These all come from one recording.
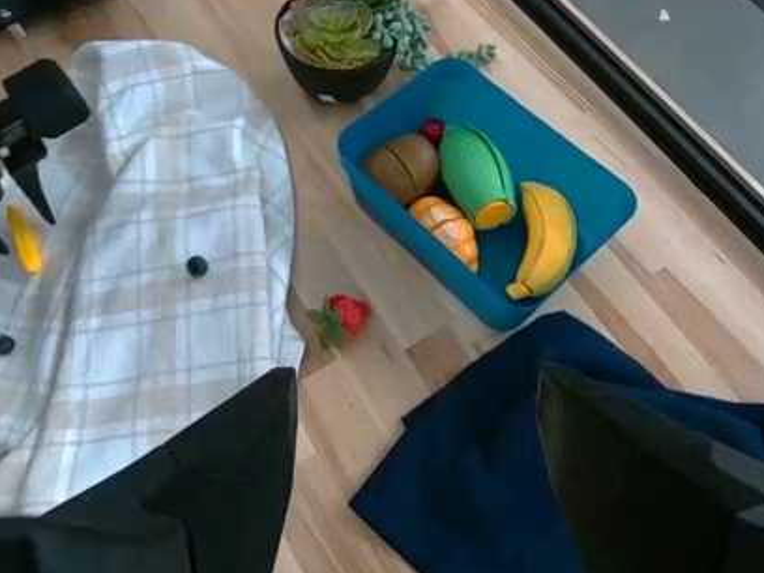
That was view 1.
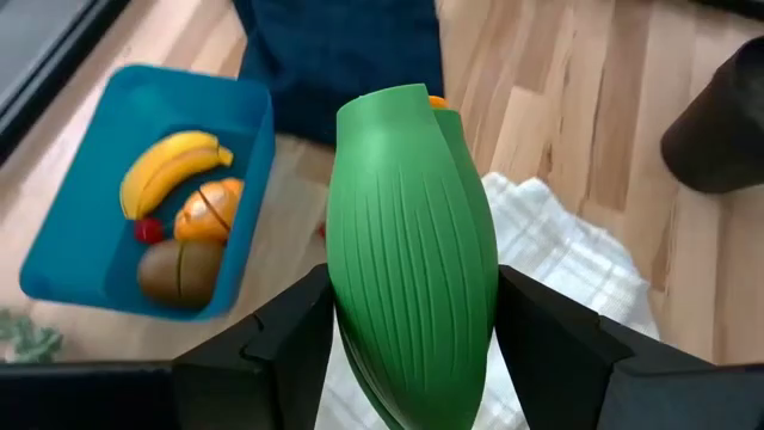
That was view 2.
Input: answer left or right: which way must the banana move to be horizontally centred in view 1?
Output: left
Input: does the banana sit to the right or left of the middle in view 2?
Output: left
